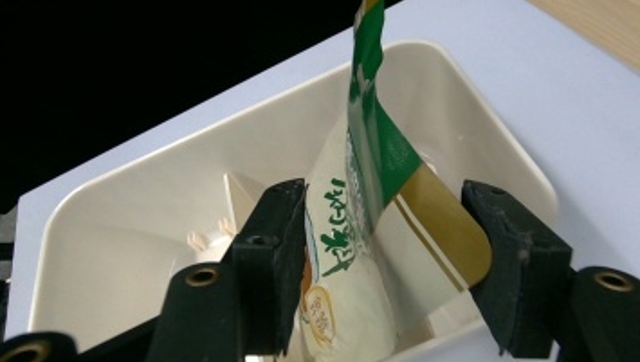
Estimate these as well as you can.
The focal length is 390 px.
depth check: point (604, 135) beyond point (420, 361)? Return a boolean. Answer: true
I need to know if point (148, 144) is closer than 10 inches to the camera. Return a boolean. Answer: false
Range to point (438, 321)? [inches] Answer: approx. 8.3 inches
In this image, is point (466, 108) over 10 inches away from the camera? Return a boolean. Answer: false
